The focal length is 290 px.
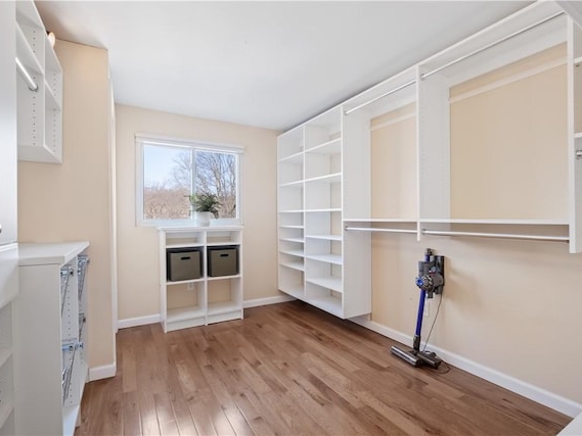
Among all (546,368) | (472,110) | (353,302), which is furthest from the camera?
(353,302)

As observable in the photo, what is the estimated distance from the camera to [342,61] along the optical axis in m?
2.36

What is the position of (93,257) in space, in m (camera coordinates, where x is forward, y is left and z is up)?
(2.08, 1.45, -0.29)

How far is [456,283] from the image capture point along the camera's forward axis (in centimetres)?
232

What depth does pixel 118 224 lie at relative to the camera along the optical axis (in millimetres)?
3075

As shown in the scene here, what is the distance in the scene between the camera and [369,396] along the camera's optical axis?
193cm

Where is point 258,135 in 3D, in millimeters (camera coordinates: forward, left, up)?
(3960, 456, 1135)

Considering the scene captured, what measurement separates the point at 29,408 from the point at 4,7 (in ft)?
4.89

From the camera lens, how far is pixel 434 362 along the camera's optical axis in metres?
2.27

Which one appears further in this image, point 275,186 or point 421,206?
point 275,186

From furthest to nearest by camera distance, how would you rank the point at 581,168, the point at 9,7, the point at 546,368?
the point at 546,368
the point at 581,168
the point at 9,7

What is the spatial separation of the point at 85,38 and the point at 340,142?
222 centimetres

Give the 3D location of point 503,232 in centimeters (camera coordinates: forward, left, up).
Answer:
(201, -144, -10)

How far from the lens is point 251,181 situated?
3.90 metres

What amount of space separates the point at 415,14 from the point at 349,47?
477mm

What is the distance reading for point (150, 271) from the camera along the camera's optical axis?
3.23m

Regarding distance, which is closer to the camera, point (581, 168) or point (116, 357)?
point (581, 168)

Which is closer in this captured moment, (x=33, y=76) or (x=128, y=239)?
(x=33, y=76)

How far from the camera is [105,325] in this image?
2129mm

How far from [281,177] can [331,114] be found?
1185 millimetres

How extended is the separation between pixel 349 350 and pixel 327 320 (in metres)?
0.79

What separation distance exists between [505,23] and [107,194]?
9.08ft

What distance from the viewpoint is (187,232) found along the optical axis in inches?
132
